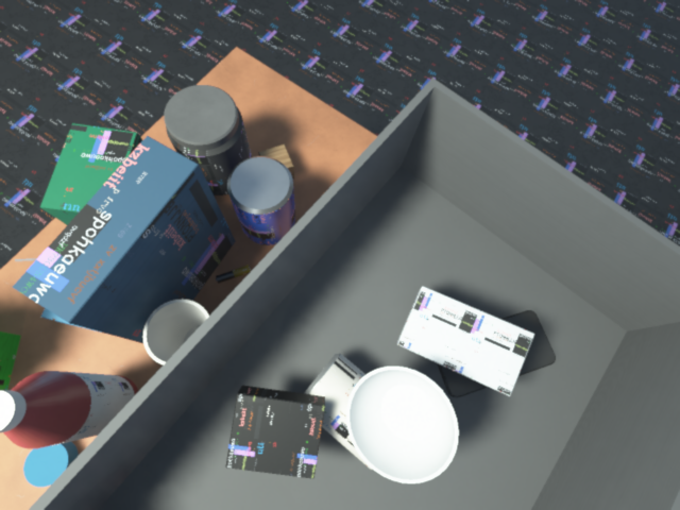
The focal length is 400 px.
Figure out whether the box at (133,245) or the cup at (171,327) is nearer the camera. The box
In this photo, does pixel (3,81) lie less than 200cm from the point the shot was taken from? Return a boolean. True
Which object lies further away from the lens, the can at (262,199) or pixel (114,70)? Pixel (114,70)
What distance is the bowl at (402,424) from the camera at, in cm? Approximately 40.9cm
